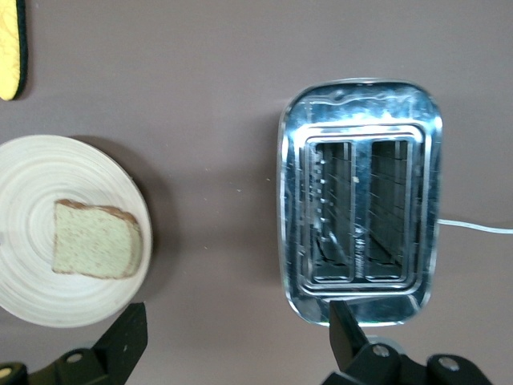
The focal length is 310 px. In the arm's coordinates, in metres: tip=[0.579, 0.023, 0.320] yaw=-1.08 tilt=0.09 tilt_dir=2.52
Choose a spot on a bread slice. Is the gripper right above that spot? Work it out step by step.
Bread slice: at (98, 244)
Spot straight below the gripper: (265, 199)
Gap right in the image ≈ -0.259 m
Gap up in the image ≈ -0.063 m
Image right, in the arm's axes = (cos(yaw), sin(yaw)) = (cos(-1.08), sin(-1.08)) = (0.471, -0.882)
Image up, in the arm's axes = (-sin(yaw), cos(yaw)) = (0.882, 0.471)
Move = gap right × image right + gap up × image up = -0.259 × (0.471, -0.882) + (-0.063) × (0.882, 0.471) = (-0.178, 0.199) m
Target = tip + move = (0.579, 0.023) + (-0.178, 0.199) = (0.401, 0.222) m
Length of the move = √((-0.178)² + 0.199²) = 0.267 m
Lined up (within 0.02 m)? 0.267 ≥ 0.02, so no
